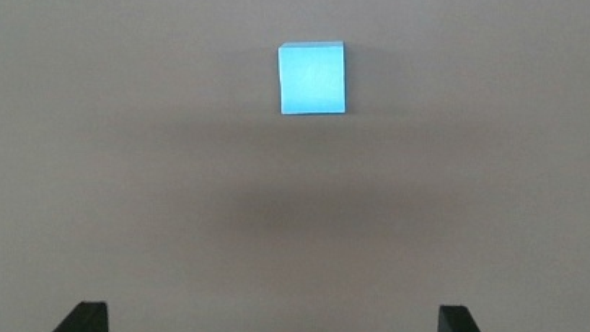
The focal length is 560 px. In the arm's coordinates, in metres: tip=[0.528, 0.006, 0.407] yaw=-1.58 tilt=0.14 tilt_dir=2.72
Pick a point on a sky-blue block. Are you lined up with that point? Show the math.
Sky-blue block: pixel (310, 65)
Where the gripper would land: (322, 80)
Error right in the picture ~ -0.011 m
Error up in the picture ~ 0.014 m
Picture right, in the arm's axes = (cos(yaw), sin(yaw)) = (cos(-1.58), sin(-1.58)) = (-0.009, -1.000)
Picture up, in the arm's axes = (-sin(yaw), cos(yaw)) = (1.000, -0.009)
Move = error right * picture right + error up * picture up = -0.011 * (-0.009, -1.000) + 0.014 * (1.000, -0.009) = (0.014, 0.011) m
Goal = tip + move = (0.528, 0.006) + (0.014, 0.011) = (0.542, 0.017) m
Distance to move = sqrt(0.014**2 + 0.011**2) = 0.018 m
Lined up (within 0.02 m)? 0.018 < 0.02, so yes
